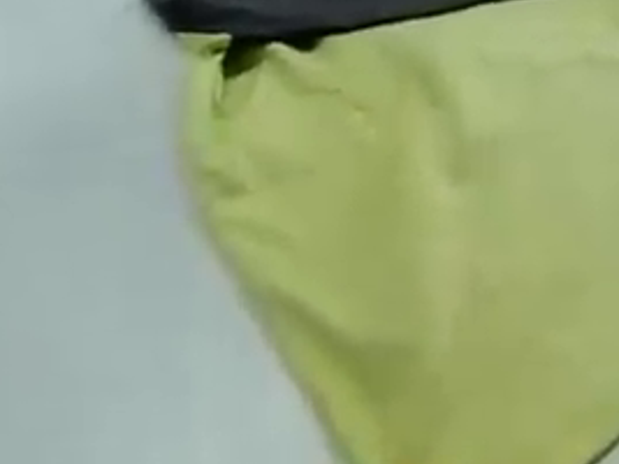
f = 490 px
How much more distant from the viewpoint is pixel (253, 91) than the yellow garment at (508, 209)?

Close to 2.2 inches.

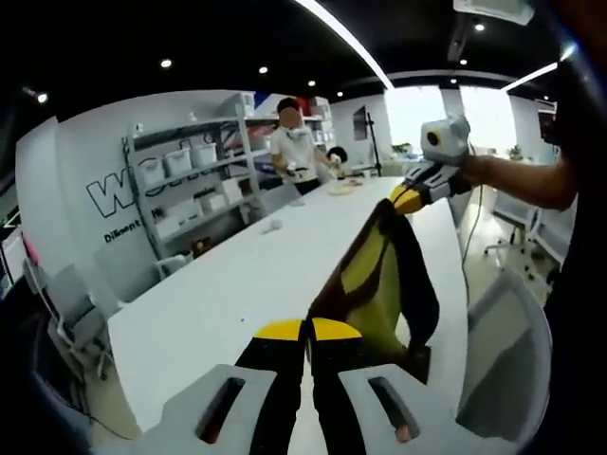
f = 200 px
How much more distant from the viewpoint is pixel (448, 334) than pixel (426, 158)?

Close to 2.1 inches.

